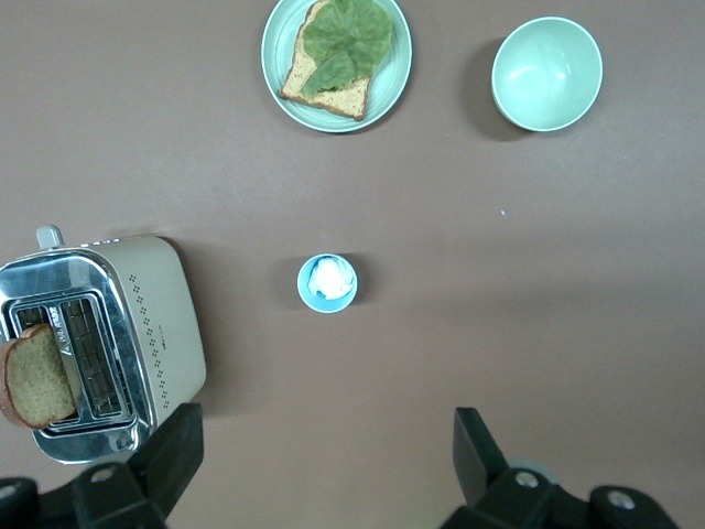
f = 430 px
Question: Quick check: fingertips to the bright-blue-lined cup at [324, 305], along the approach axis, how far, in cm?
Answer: 40.6 centimeters from the fingertips.

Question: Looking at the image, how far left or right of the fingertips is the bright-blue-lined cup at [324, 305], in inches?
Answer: That's 1.3 inches to the left.

